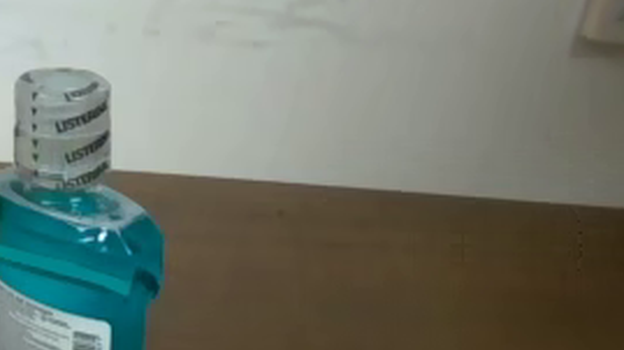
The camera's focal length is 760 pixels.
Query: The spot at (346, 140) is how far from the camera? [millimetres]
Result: Depth: 645 mm.
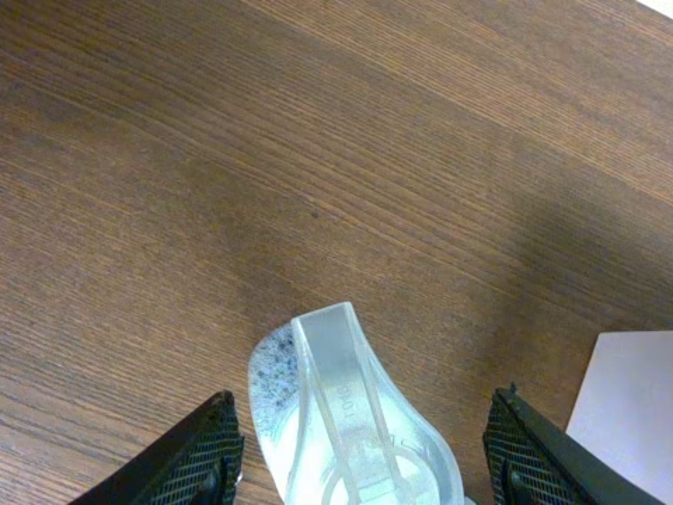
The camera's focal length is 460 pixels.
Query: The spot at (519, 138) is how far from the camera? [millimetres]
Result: Depth: 294 mm.
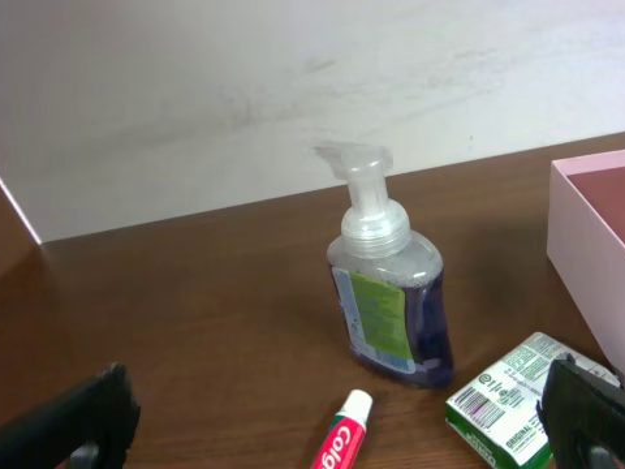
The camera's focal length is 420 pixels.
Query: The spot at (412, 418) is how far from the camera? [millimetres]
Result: Depth: 270 mm.
